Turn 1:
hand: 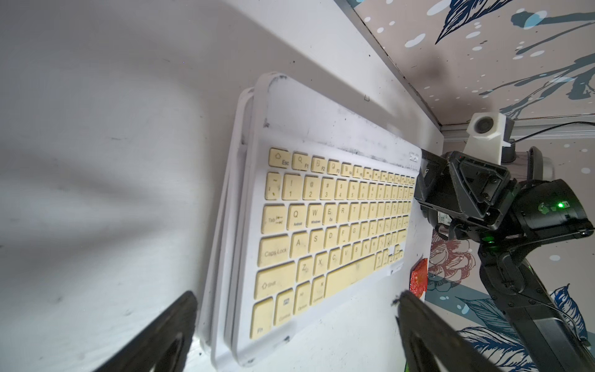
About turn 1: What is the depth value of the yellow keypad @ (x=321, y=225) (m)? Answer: Close to 0.147 m.
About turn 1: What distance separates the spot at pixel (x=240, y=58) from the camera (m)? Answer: The camera is 0.137 m from the spot at pixel (x=240, y=58).
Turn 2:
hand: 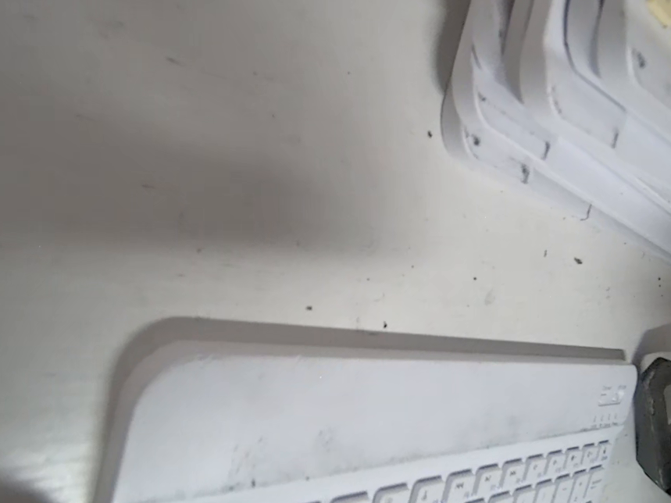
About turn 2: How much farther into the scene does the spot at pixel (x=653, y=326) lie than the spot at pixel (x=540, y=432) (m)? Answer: 0.077 m farther.
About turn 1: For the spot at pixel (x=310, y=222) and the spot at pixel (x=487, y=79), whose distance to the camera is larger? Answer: It's the spot at pixel (x=487, y=79).
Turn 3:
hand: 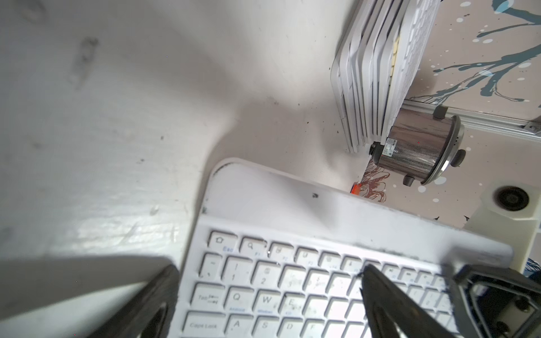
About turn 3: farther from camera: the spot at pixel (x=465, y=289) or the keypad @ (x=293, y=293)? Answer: The spot at pixel (x=465, y=289).
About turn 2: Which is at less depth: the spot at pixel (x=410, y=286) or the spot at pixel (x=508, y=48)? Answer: The spot at pixel (x=508, y=48) is nearer the lens.
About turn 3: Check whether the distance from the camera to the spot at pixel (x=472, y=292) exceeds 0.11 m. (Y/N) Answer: Y
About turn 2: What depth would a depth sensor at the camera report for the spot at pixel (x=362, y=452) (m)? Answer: It's about 0.133 m away.
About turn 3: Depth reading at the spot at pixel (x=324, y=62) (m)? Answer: Somewhere near 0.153 m.
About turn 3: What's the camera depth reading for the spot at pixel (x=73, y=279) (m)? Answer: It's about 0.061 m away.
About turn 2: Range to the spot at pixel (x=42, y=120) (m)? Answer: Looks like 0.078 m.
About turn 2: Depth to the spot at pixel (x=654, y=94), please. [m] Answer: Around 0.115 m.
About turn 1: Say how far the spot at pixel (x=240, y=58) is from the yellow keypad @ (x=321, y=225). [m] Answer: It's about 0.118 m.
